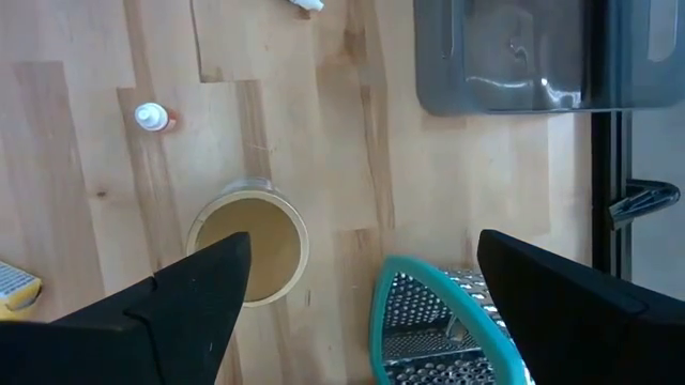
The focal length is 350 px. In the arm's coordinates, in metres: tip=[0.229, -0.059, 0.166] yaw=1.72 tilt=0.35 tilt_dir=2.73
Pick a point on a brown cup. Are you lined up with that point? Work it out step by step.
Brown cup: pixel (274, 248)
Spot straight below the gripper: (310, 199)
Error right in the picture ≈ -0.031 m
Error up in the picture ≈ -0.015 m
Picture right, in the arm's axes = (cos(yaw), sin(yaw)) = (cos(1.72), sin(1.72)) = (-0.149, 0.989)
Picture up, in the arm's axes = (-sin(yaw), cos(yaw)) = (-0.989, -0.149)
Move = error right × picture right + error up × picture up = -0.031 × (-0.149, 0.989) + (-0.015) × (-0.989, -0.149) = (0.019, -0.028) m
New position = tip + move = (0.229, -0.059) + (0.019, -0.028) = (0.248, -0.087) m
Length of the move = √(0.019² + (-0.028)²) = 0.034 m
Lined up (within 0.02 m)? 0.034 ≥ 0.02, so no
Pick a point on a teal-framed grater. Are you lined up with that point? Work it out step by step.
Teal-framed grater: pixel (444, 320)
Spot straight below the gripper: (310, 199)
Error right in the picture ≈ 0.106 m
Error up in the picture ≈ -0.099 m
Picture right, in the arm's axes = (cos(yaw), sin(yaw)) = (cos(1.72), sin(1.72)) = (-0.149, 0.989)
Picture up, in the arm's axes = (-sin(yaw), cos(yaw)) = (-0.989, -0.149)
Move = error right × picture right + error up × picture up = 0.106 × (-0.149, 0.989) + (-0.099) × (-0.989, -0.149) = (0.082, 0.120) m
New position = tip + move = (0.229, -0.059) + (0.082, 0.120) = (0.311, 0.061) m
Length of the move = √(0.082² + 0.120²) = 0.145 m
Lined up (within 0.02 m)? 0.145 ≥ 0.02, so no
